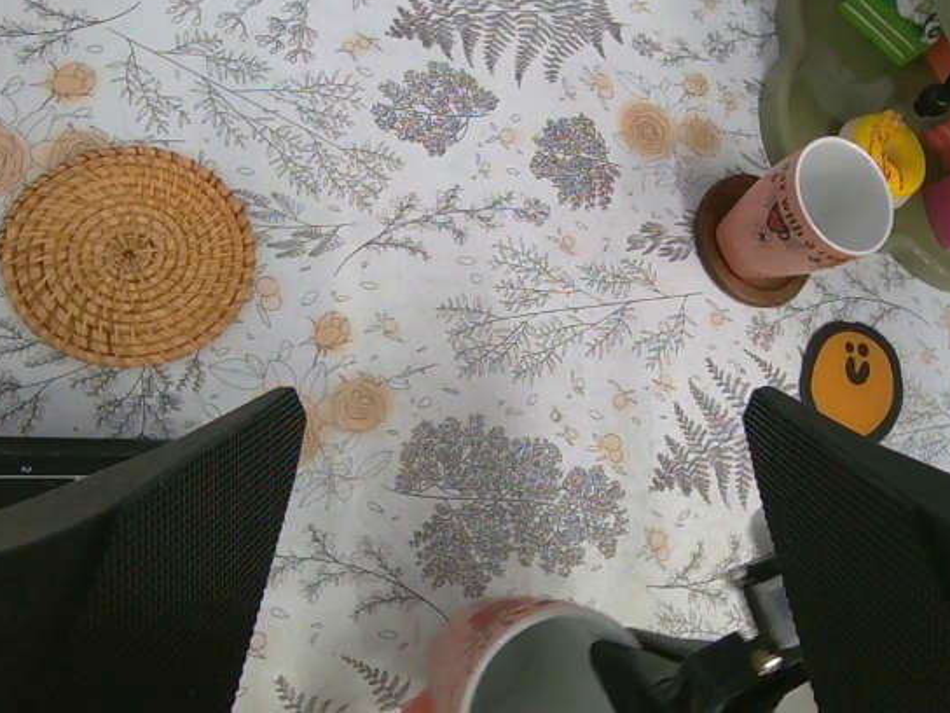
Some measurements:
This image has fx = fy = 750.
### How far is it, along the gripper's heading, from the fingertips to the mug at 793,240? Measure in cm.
Something like 20.3 cm.

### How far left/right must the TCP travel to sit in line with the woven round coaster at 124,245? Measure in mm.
About 191 mm to the left, I think.

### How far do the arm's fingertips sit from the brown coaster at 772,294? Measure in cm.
36.7 cm.

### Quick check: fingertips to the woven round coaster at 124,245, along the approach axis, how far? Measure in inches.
Around 6.4 in to go.

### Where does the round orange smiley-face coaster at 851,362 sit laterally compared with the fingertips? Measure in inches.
For the round orange smiley-face coaster at 851,362: 8.3 in to the right.

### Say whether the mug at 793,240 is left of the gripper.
No.

